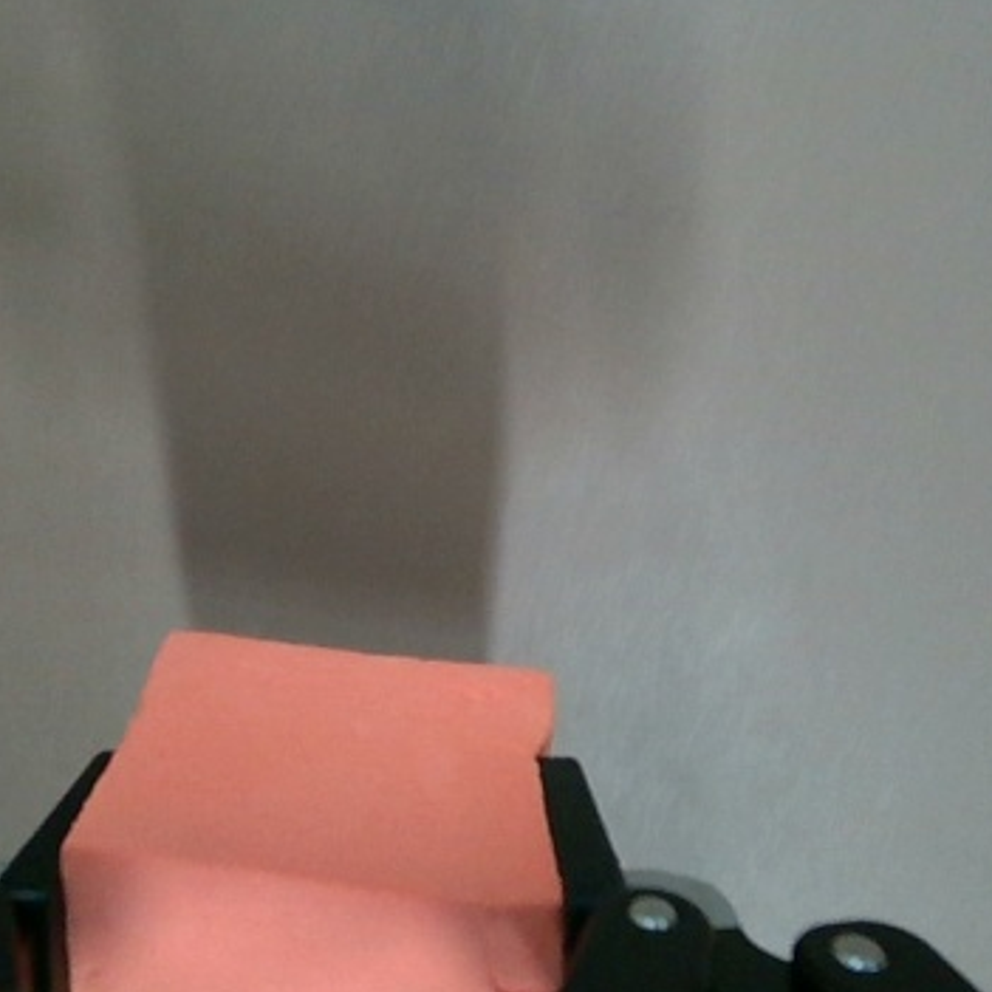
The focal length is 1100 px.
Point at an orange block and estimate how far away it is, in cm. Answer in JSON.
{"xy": [312, 871], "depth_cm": 11.8}
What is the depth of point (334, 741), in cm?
14.3
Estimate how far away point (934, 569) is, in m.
0.219
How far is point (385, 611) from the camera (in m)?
0.235
